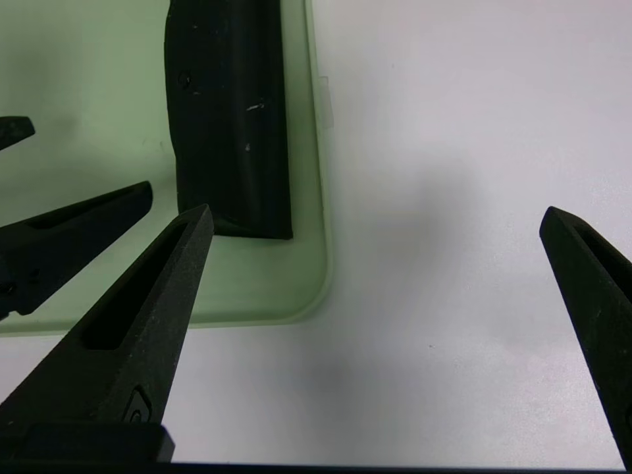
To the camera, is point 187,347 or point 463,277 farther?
point 187,347

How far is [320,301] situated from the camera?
0.248 metres

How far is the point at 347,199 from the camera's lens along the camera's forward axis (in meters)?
0.245

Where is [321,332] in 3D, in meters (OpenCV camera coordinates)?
(0.004, 0.055, 0.248)

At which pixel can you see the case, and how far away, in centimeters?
(230, 118), 22.2 centimeters

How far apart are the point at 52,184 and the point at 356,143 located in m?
0.212

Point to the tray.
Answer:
(256,289)

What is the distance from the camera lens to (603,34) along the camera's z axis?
0.688 feet

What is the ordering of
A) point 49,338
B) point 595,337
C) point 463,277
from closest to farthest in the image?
1. point 595,337
2. point 463,277
3. point 49,338

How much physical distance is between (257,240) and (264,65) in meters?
0.098

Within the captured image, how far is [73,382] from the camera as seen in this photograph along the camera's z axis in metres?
0.067

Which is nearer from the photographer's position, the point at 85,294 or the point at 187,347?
the point at 187,347

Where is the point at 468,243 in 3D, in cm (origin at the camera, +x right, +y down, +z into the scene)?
(8.2, 0.3, 22.6)

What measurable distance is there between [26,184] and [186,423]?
7.87 inches

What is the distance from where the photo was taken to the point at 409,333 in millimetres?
234

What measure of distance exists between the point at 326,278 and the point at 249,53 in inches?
5.00

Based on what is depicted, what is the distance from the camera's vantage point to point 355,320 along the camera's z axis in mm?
242

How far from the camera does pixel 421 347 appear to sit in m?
0.232

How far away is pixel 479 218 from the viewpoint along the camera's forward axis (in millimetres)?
225
